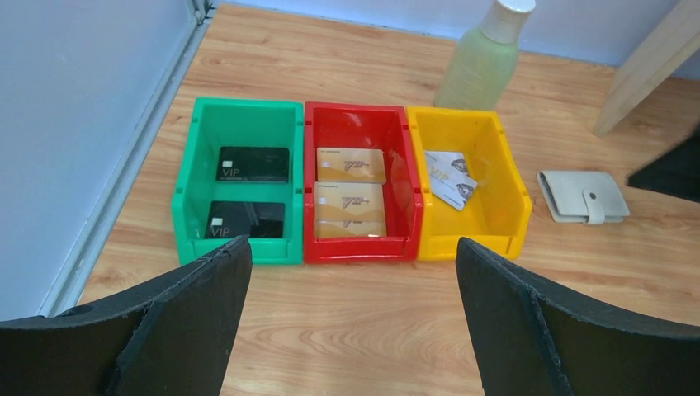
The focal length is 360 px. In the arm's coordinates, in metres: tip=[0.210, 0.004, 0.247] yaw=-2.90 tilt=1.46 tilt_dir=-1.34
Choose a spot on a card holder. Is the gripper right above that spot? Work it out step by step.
Card holder: pixel (584, 198)
Going straight down, the gripper lands at: (326, 349)
Gap right in the image ~ 0.329 m
Gap up in the image ~ 0.192 m
Image right, in the arm's axes = (cos(yaw), sin(yaw)) = (cos(-2.90), sin(-2.90)) = (-0.971, -0.239)
Image up, in the arm's axes = (-sin(yaw), cos(yaw)) = (0.239, -0.971)
Move = gap right * image right + gap up * image up = 0.329 * (-0.971, -0.239) + 0.192 * (0.239, -0.971) = (-0.274, -0.265) m
New position = tip + move = (0.210, 0.004) + (-0.274, -0.265) = (-0.064, -0.261) m
Distance to move = sqrt((-0.274)**2 + (-0.265)**2) = 0.381 m
Lined up (within 0.02 m)? 0.381 >= 0.02, so no
